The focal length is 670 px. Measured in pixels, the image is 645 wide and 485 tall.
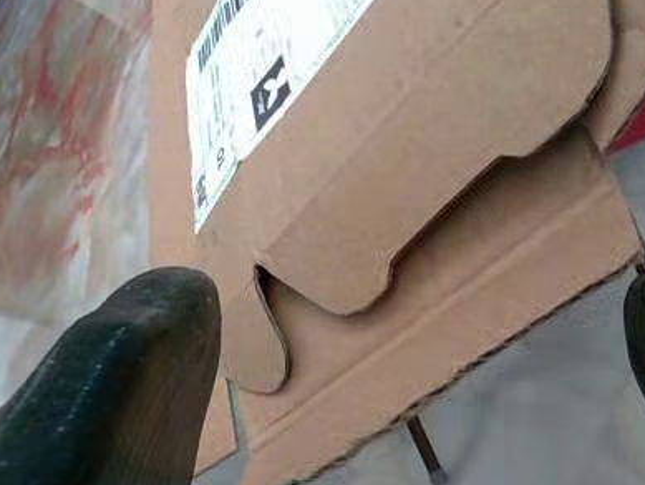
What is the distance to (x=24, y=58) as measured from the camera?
58.5cm

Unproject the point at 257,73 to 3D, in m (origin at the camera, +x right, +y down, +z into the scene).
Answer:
(-0.018, -0.049, 0.203)

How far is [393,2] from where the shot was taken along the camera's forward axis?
156 mm

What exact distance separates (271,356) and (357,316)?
0.025 m

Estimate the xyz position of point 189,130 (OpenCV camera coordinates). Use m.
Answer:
(-0.043, -0.037, 0.233)

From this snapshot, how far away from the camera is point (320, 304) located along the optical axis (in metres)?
0.141

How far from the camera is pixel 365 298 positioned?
0.432 feet

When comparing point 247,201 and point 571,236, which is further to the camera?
point 247,201

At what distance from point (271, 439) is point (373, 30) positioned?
0.095 metres

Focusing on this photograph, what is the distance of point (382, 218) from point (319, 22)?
0.244 ft

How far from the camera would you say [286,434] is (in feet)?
0.458

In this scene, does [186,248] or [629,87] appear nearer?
[629,87]

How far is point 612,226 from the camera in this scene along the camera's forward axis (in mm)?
97

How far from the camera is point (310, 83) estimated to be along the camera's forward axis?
17.5 centimetres

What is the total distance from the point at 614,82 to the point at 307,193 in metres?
0.075

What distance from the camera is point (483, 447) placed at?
38.41 inches

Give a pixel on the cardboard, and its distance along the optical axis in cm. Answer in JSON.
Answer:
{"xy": [415, 120], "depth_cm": 13.3}
